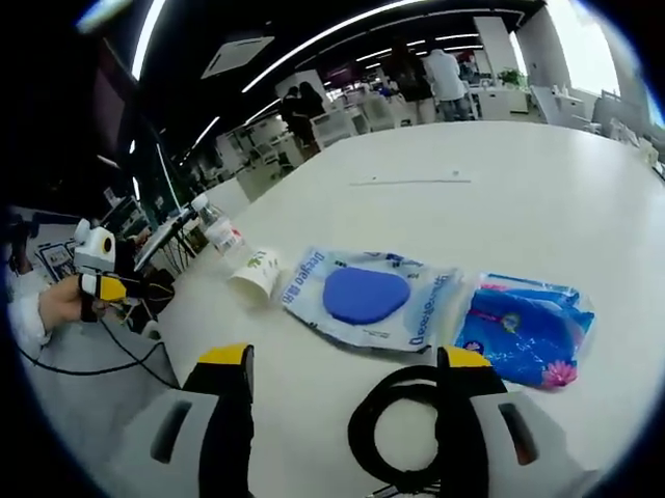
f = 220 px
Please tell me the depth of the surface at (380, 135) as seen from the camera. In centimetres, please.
That's 87.2 cm.
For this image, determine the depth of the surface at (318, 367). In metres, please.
It's roughly 0.204 m from the lens.
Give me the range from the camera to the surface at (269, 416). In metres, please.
It's 0.171 m away.
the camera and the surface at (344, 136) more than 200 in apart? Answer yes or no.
no
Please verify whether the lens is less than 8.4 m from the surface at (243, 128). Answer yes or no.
yes
